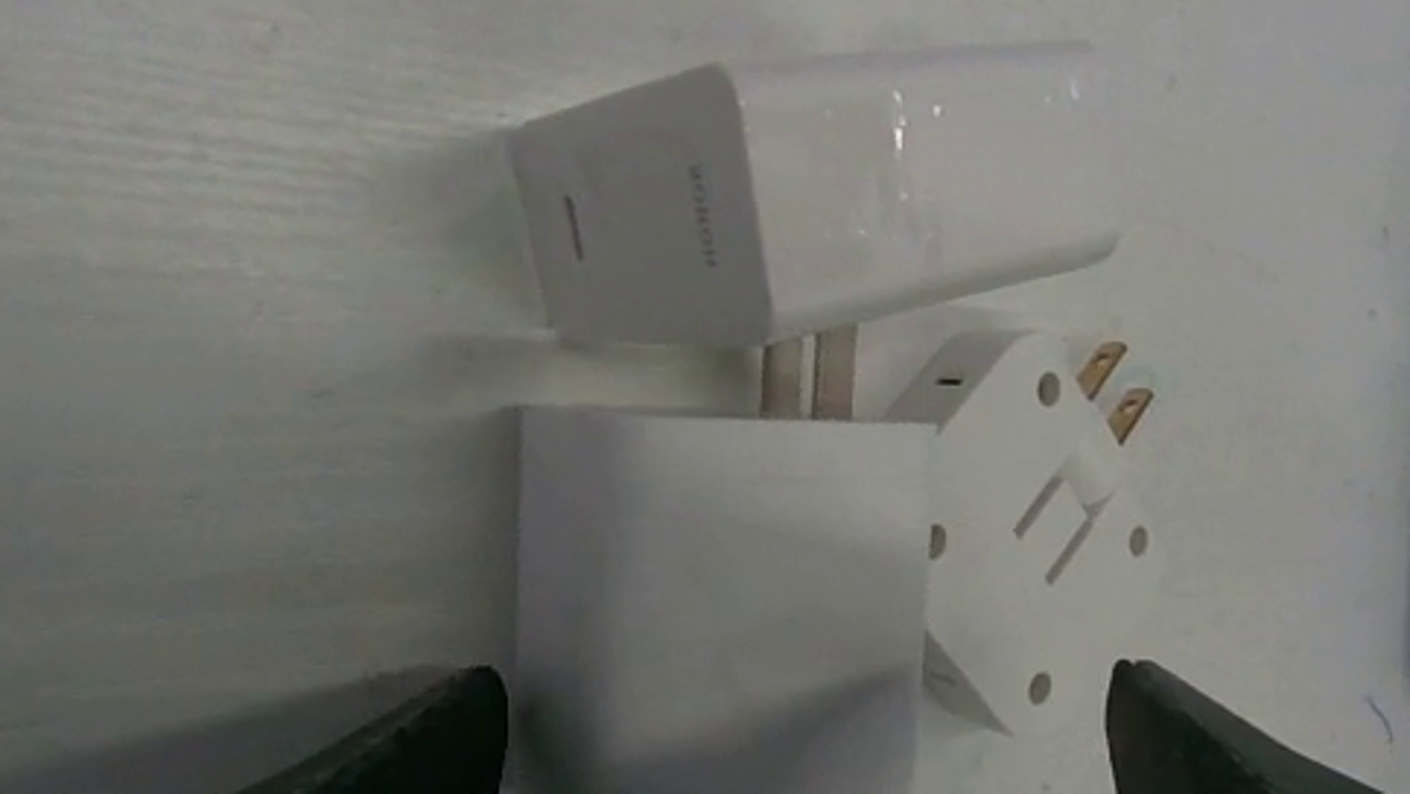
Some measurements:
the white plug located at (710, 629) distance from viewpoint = 14.0 centimeters.
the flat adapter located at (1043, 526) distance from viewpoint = 20.1 centimeters.
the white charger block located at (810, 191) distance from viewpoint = 11.4 centimeters.
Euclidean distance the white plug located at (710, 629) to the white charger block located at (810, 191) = 5.5 centimeters.
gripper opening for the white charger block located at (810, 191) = 2.6 centimeters.
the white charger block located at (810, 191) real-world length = 7.5 centimeters.
